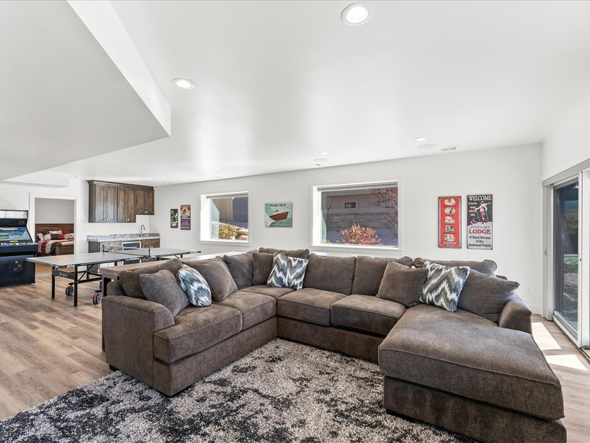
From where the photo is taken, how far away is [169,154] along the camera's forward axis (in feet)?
15.2

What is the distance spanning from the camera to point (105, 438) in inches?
70.6

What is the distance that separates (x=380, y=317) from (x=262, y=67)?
2347 millimetres

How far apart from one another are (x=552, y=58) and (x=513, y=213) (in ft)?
9.50

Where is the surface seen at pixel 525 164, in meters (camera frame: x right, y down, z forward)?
(3.24, -0.81, 4.35)

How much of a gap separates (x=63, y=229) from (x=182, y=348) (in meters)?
10.6

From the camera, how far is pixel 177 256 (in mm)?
6021

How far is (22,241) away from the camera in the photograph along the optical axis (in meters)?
6.03

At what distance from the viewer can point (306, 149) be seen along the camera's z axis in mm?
4474

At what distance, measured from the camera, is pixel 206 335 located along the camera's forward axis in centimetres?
246

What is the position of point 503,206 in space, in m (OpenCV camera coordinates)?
(3.03, -0.22, 4.48)

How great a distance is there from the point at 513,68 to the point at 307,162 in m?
3.46

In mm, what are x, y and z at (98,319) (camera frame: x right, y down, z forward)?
(-2645, 1314, 3990)

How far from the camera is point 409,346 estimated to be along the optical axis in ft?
6.67

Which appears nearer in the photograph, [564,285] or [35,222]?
[564,285]

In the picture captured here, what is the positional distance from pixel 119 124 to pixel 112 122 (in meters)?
0.05

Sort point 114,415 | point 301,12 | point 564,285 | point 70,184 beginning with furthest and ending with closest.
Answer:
point 70,184 → point 564,285 → point 114,415 → point 301,12

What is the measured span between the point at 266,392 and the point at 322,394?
16.9 inches

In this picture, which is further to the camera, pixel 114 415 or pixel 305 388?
pixel 305 388

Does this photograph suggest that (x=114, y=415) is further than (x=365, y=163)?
No

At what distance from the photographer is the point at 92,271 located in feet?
19.5

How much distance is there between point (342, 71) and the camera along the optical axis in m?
2.19

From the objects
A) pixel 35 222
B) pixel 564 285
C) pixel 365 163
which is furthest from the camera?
pixel 35 222
